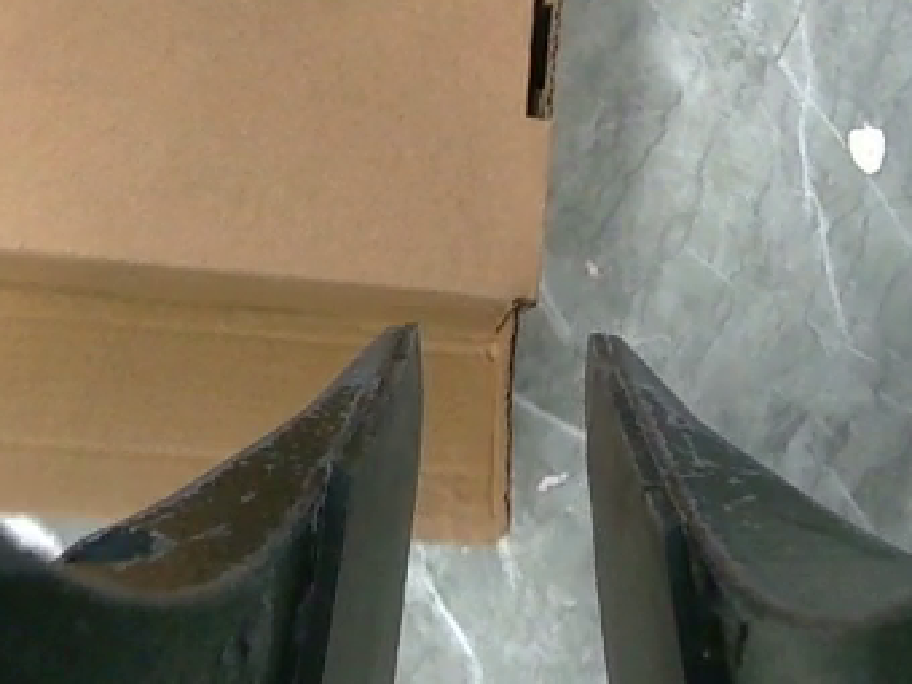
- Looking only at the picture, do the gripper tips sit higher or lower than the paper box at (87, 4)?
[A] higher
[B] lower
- [B] lower
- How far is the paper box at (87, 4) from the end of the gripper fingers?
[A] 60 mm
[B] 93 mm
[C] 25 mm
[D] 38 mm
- [B] 93 mm
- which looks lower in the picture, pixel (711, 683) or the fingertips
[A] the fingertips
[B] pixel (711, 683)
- [B] pixel (711, 683)
